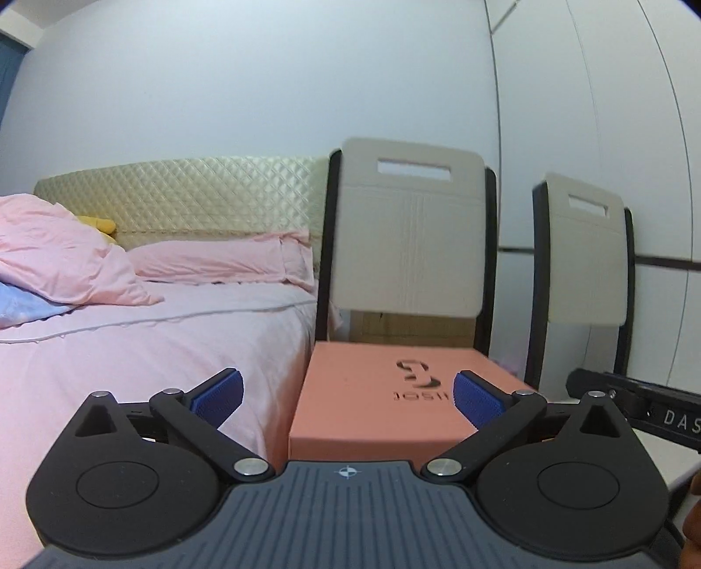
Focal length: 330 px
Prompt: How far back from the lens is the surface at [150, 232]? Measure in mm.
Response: 1219 millimeters

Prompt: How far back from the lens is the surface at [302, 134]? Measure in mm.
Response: 1321 millimeters

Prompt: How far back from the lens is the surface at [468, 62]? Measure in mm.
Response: 1316 millimeters

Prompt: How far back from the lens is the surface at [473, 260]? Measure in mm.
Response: 587 millimeters

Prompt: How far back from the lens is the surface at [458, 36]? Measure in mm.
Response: 1295 millimeters

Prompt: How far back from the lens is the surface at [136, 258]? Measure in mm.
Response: 881 millimeters

